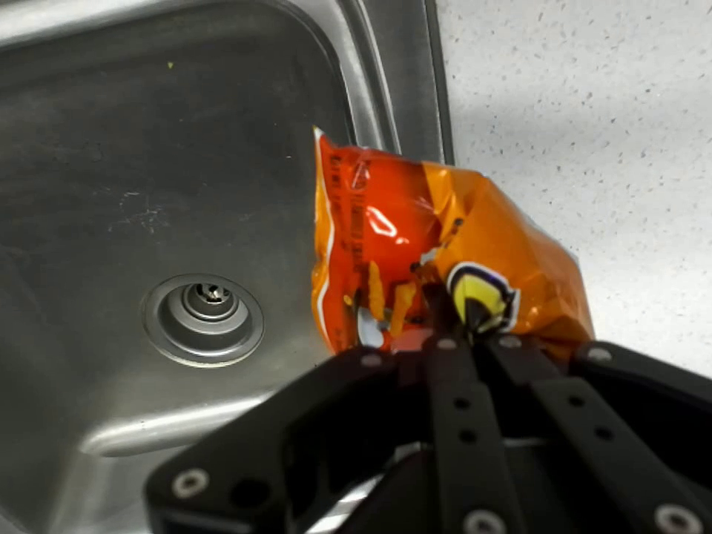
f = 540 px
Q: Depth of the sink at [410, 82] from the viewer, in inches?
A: 10.7 in
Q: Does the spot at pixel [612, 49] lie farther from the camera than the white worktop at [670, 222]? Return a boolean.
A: False
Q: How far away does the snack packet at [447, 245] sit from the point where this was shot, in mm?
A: 148 mm
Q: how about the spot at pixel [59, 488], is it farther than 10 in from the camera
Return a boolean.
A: True
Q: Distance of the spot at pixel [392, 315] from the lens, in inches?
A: 6.2 in
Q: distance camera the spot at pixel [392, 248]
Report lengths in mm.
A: 153 mm
